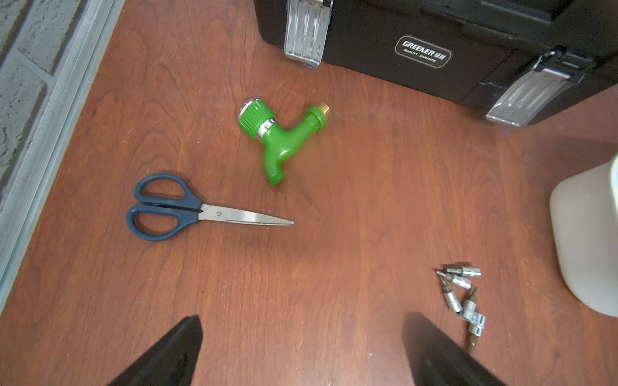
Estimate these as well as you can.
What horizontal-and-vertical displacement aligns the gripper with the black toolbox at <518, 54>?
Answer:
21.1 centimetres to the right and 11.2 centimetres up
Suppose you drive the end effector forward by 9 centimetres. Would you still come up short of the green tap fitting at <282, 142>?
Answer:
yes
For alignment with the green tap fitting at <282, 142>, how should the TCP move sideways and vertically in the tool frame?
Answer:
2.4 centimetres to the left and 3.3 centimetres up
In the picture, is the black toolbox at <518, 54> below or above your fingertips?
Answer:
above
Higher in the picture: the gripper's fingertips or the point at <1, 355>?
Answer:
the gripper's fingertips
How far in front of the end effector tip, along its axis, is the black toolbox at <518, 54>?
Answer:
18.8 centimetres
